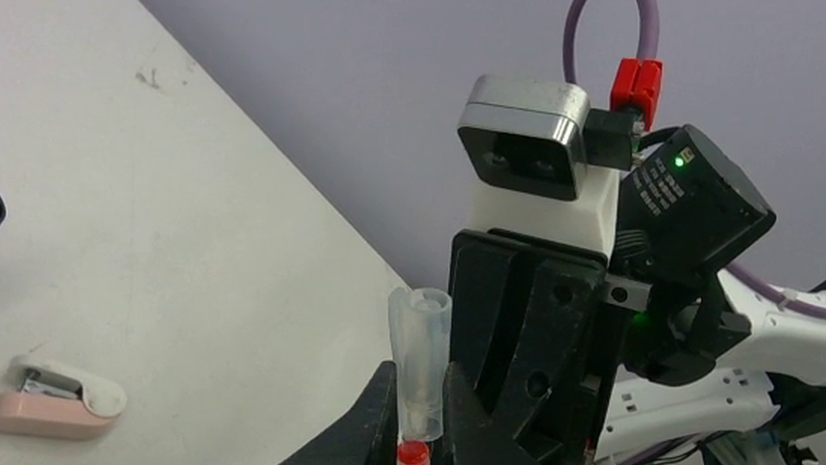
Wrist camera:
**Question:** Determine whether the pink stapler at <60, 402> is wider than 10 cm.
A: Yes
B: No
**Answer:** B

